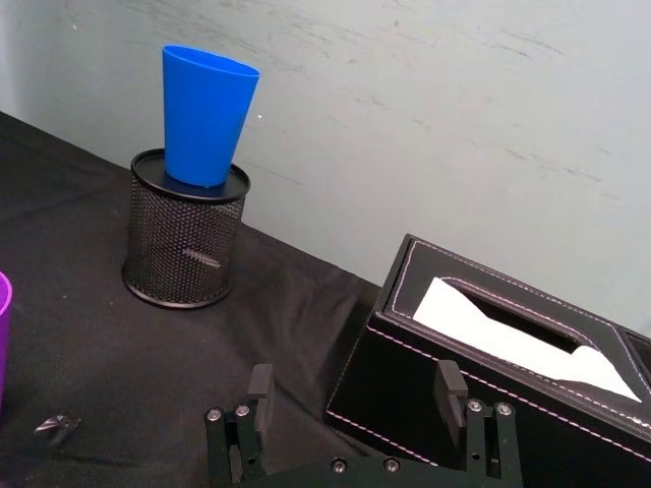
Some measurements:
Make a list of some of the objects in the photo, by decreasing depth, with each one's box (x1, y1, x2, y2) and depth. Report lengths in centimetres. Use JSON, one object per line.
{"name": "black mesh pen holder", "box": [122, 149, 250, 309], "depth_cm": 27.5}
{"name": "blue plastic cup", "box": [163, 46, 259, 187], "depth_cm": 24.5}
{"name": "white tissue", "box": [414, 278, 641, 402], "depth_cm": 23.6}
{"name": "black leather tissue box", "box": [326, 236, 651, 488], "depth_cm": 20.4}

